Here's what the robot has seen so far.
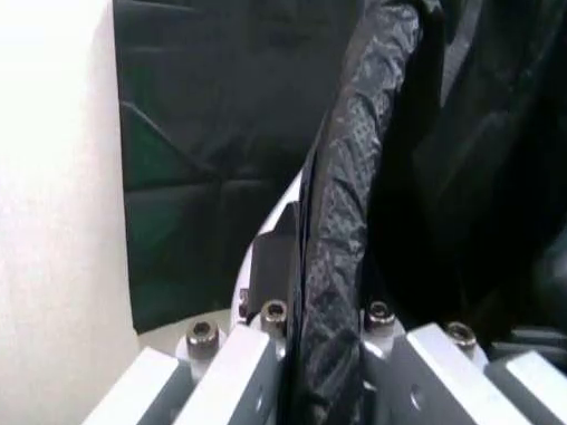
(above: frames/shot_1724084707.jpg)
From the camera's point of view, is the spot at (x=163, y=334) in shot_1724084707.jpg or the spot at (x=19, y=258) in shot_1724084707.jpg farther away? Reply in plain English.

Farther: the spot at (x=163, y=334) in shot_1724084707.jpg

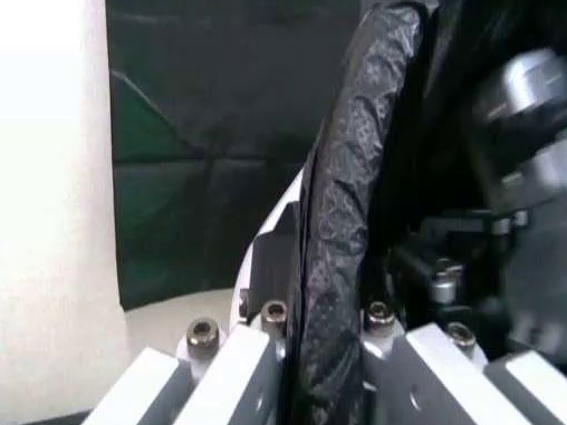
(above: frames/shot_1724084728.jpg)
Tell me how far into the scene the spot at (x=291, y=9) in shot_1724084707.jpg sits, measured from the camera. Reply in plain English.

33.1 centimeters, roughly.

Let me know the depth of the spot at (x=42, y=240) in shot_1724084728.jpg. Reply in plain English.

I'd estimate 33.4 centimeters.

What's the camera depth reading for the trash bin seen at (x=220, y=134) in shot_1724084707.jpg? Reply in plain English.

I'd say 34.2 centimeters.

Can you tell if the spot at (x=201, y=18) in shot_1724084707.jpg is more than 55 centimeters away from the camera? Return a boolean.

false

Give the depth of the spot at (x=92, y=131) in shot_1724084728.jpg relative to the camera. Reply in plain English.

Its depth is about 31.9 centimeters.

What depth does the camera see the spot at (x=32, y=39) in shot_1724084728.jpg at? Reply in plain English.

The spot at (x=32, y=39) in shot_1724084728.jpg sits about 27.9 centimeters away.

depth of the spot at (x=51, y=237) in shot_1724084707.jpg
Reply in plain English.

Its depth is about 33.2 centimeters.

